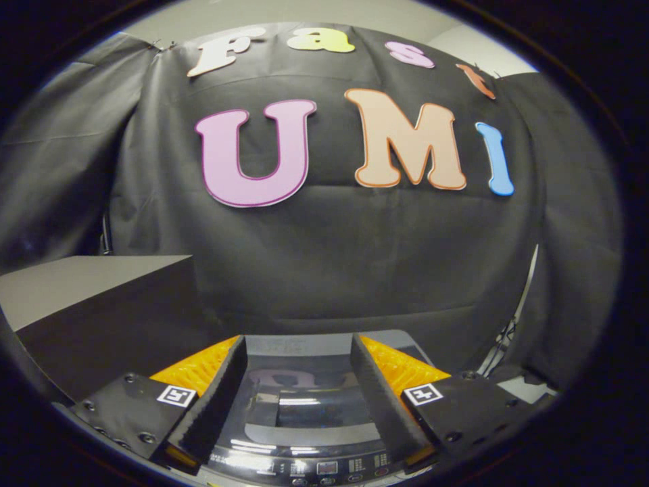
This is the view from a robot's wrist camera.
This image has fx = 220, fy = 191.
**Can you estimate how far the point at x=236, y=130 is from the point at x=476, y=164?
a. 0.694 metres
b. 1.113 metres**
a. 0.694 metres

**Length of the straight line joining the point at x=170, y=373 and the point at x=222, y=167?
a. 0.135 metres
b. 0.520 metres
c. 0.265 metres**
b. 0.520 metres

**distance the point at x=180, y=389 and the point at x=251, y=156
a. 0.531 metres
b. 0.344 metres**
a. 0.531 metres

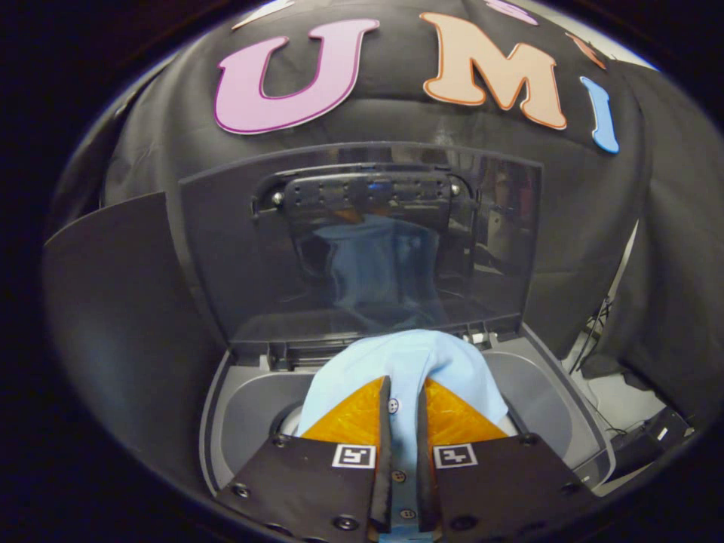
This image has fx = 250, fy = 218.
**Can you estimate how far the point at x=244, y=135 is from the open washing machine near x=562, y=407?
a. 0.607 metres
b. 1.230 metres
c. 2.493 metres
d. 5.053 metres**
a. 0.607 metres

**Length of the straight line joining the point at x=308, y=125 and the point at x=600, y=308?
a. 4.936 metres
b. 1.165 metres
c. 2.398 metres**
b. 1.165 metres

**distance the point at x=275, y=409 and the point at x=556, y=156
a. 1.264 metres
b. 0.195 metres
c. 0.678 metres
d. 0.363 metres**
c. 0.678 metres

